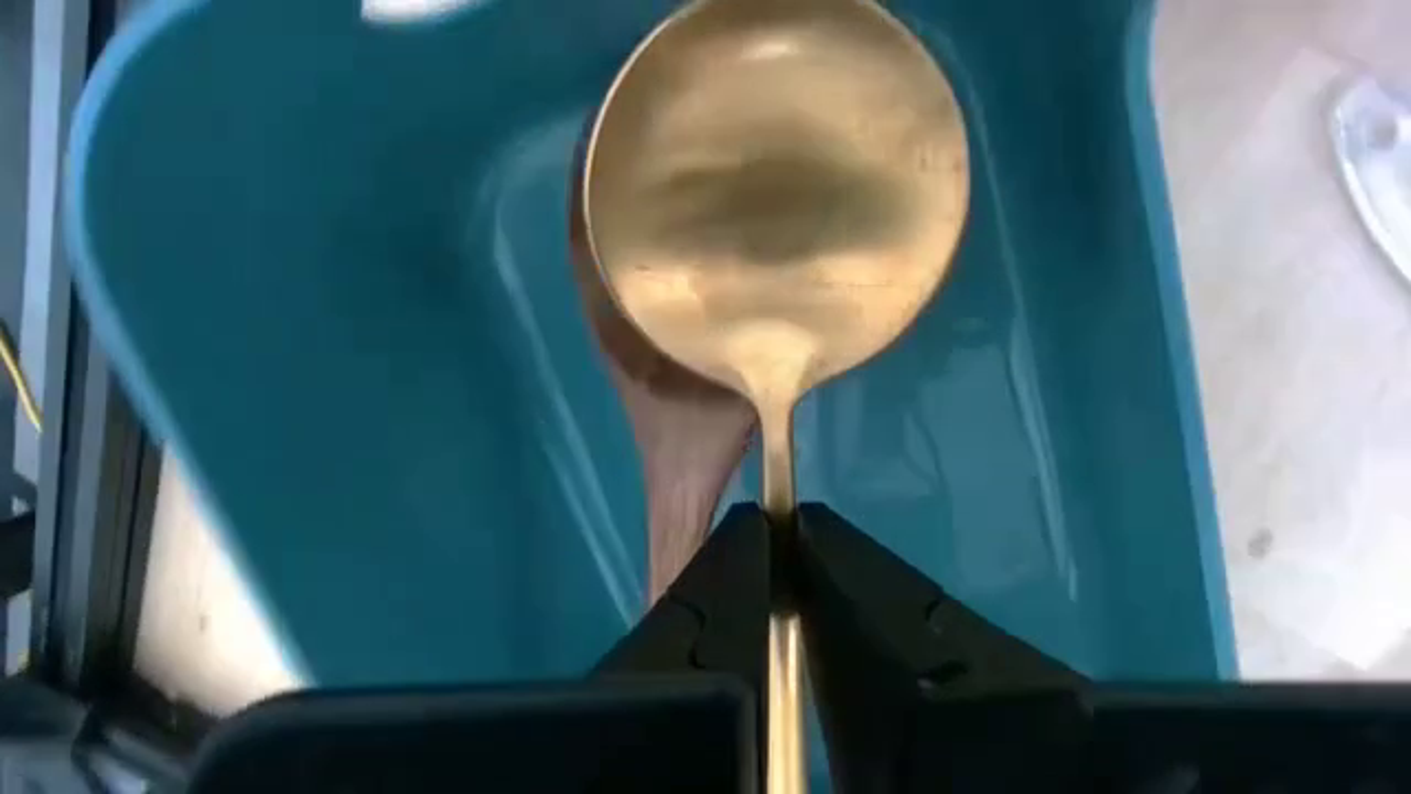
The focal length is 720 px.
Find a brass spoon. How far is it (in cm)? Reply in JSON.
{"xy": [777, 168], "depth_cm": 10.3}
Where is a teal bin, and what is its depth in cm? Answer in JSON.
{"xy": [320, 151], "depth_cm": 11.1}
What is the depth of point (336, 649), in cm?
11.9
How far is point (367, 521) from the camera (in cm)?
12.7
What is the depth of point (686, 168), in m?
0.104
